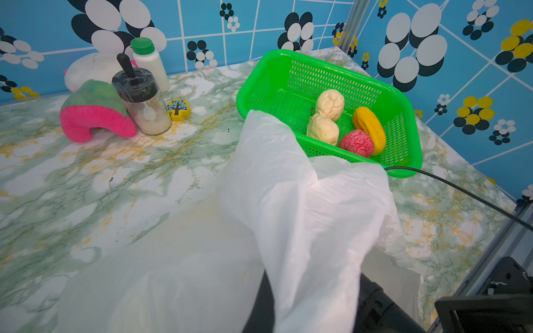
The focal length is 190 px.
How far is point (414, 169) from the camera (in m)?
0.332
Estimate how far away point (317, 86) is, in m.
0.519
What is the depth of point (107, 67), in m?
0.379
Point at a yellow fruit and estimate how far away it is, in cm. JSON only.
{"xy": [367, 123], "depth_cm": 45.7}
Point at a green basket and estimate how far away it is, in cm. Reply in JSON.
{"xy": [284, 86], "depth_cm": 53.6}
